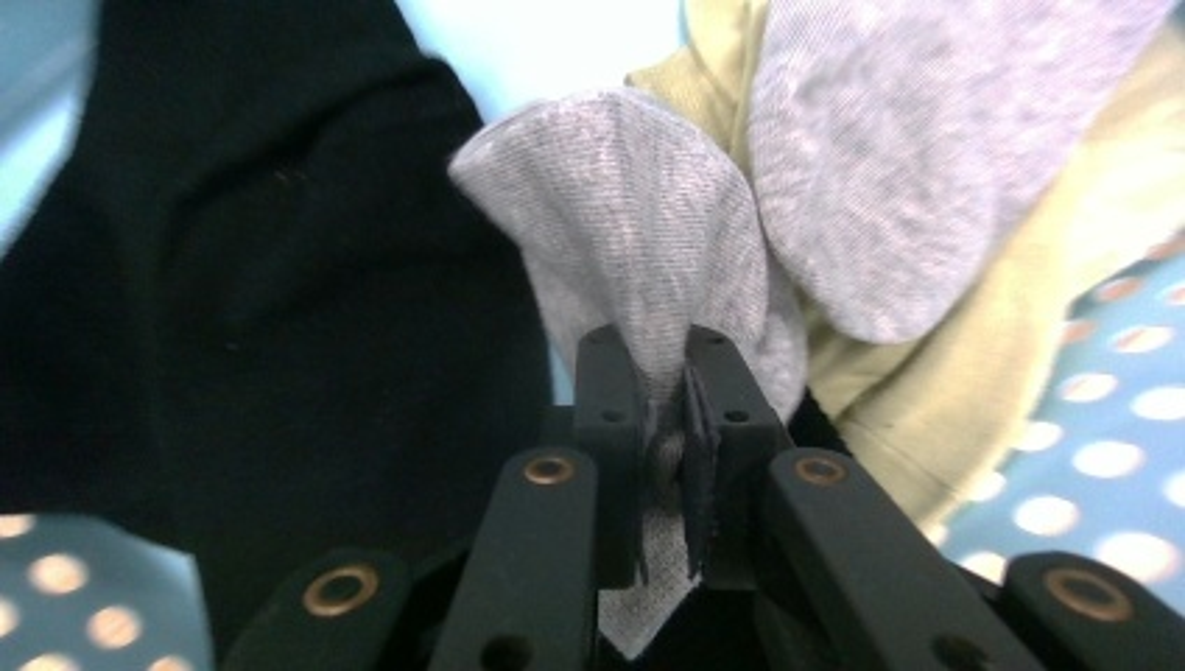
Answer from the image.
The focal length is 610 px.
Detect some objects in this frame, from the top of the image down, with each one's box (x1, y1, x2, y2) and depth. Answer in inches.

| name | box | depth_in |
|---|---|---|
| black cloth | [0, 0, 551, 654] | 4.9 |
| beige cloth | [629, 0, 1185, 528] | 5.1 |

